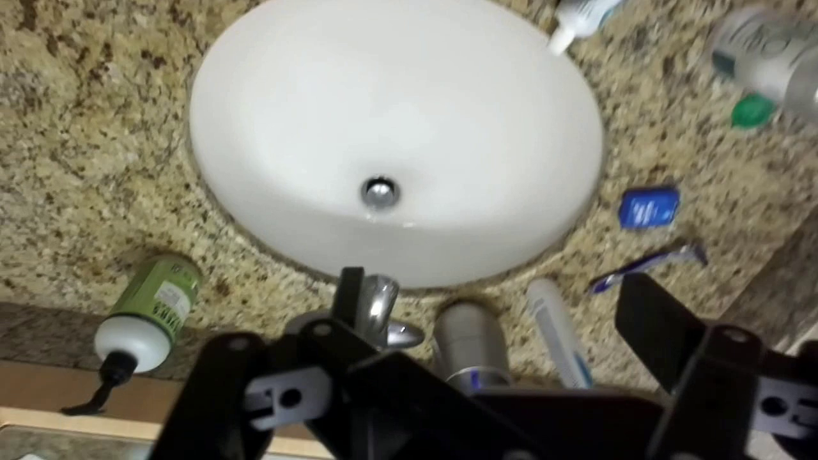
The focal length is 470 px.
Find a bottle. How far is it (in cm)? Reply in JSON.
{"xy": [137, 331], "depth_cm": 43.8}
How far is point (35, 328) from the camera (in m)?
0.549
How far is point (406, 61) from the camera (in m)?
0.408
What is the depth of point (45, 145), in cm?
45.4
